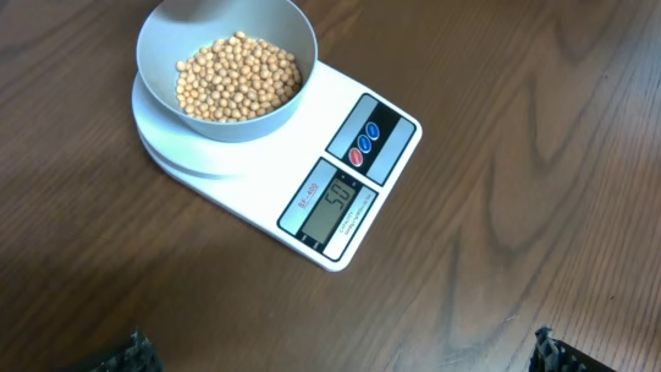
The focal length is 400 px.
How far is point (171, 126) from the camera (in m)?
0.293
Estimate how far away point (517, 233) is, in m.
0.342
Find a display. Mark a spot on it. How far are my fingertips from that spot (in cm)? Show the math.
Where the fingertips would meet: at (343, 361), depth ≈ 9.5 cm
Display: at (337, 197), depth ≈ 31.4 cm
Ahead = object depth - fingertip depth = 31.4 - 9.5 = 21.9 cm
Right of the fingertips ≈ -0.7 cm
Down from the fingertips ≈ -5.2 cm
Distance = √(ahead² + right² + down²) = √(21.9² + (-0.7)² + (-5.2)²) = 22.5 cm
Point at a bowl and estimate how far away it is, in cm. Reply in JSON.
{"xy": [186, 23], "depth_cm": 29.3}
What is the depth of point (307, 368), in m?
0.288
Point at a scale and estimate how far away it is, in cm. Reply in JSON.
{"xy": [304, 179], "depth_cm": 31.2}
